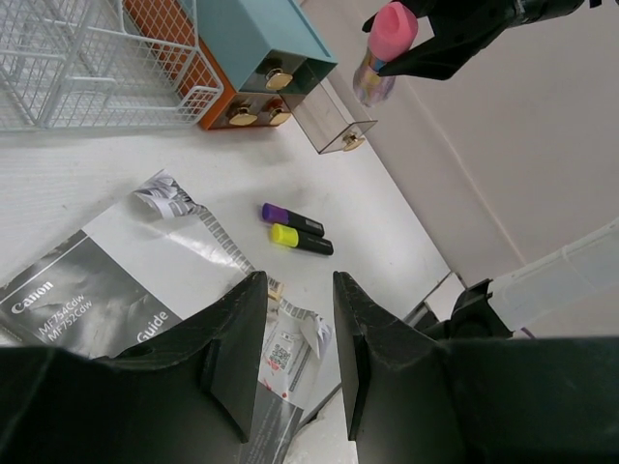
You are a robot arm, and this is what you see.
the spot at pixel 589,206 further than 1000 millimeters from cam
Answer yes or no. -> No.
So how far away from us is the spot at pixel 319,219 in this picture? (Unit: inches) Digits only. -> 23
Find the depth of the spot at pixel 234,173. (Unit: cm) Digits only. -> 50
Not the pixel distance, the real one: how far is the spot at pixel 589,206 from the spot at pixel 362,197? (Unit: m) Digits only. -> 0.42
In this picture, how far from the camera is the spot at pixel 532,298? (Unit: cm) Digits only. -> 45
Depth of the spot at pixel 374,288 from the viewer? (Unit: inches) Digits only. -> 23
